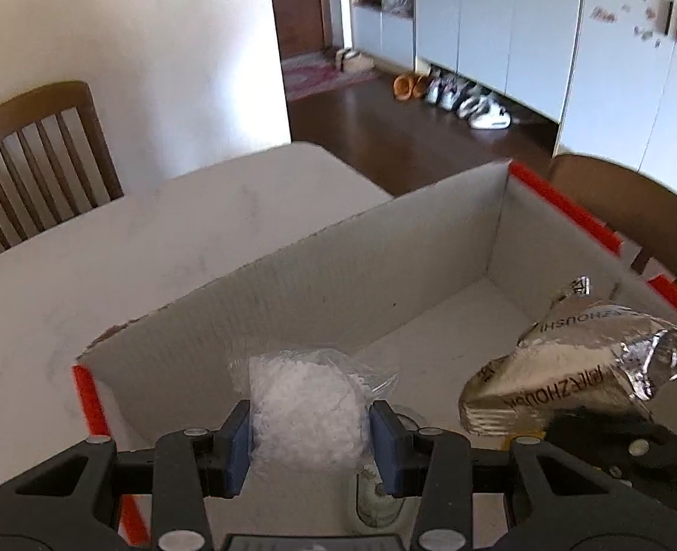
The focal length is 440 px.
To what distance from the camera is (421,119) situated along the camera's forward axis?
7.131 ft

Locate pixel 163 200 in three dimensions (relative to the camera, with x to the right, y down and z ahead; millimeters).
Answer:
(-186, -82, 445)

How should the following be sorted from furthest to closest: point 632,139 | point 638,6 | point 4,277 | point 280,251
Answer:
point 632,139
point 638,6
point 4,277
point 280,251

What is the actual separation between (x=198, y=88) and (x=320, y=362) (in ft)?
3.67

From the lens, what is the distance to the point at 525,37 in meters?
1.64

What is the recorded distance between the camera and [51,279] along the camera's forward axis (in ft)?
1.22

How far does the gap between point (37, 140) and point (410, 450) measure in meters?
1.10

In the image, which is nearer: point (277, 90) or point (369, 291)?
point (369, 291)

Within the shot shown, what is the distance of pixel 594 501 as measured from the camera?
0.199ft

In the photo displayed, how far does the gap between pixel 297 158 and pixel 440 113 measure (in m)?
1.97

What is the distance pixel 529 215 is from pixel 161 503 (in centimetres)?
25.7

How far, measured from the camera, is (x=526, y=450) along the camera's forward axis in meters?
0.09

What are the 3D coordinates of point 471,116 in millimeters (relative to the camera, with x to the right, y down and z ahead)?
(668, -797, 2065)

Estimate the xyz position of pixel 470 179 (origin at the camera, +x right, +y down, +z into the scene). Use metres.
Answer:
(0.080, -0.058, 0.258)

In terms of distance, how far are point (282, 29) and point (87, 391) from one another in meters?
2.97

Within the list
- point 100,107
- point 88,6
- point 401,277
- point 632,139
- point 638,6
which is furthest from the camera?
point 632,139

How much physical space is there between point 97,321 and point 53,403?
0.08m

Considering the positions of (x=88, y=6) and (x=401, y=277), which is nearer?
(x=401, y=277)

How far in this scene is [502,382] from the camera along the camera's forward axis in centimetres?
16.0

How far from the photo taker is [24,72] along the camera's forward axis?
0.77 metres

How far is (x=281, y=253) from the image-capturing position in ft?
0.71

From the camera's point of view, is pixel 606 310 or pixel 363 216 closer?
pixel 606 310

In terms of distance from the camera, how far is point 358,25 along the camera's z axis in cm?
258.8
